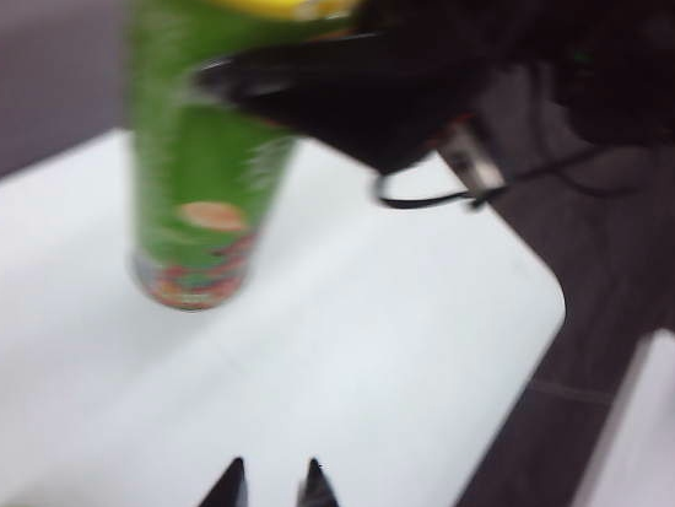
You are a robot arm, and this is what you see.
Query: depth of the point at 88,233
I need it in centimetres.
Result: 43.7 centimetres
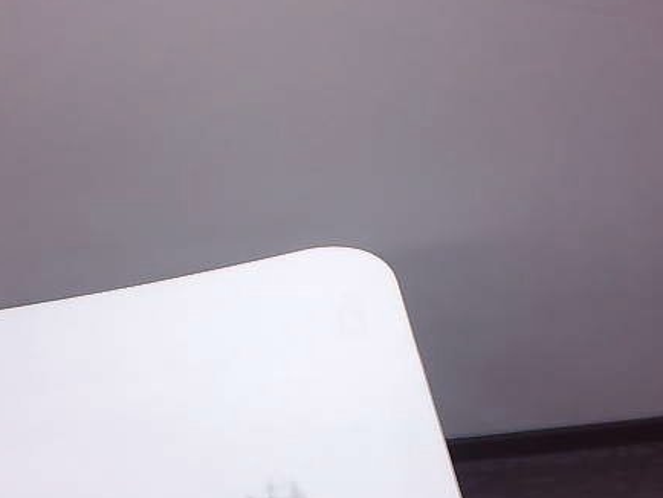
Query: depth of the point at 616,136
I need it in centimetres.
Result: 80.9 centimetres
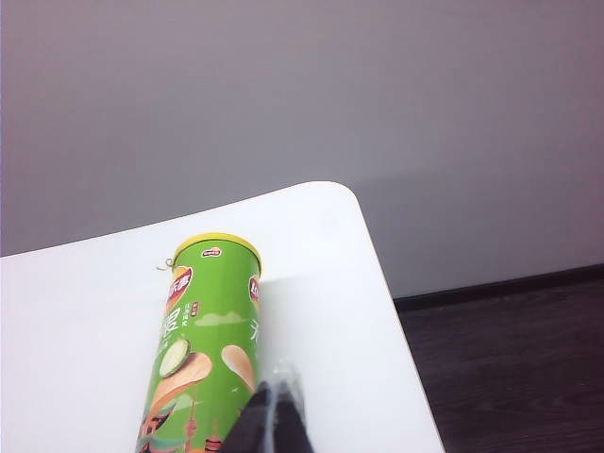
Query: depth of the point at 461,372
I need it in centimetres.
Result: 99.9 centimetres
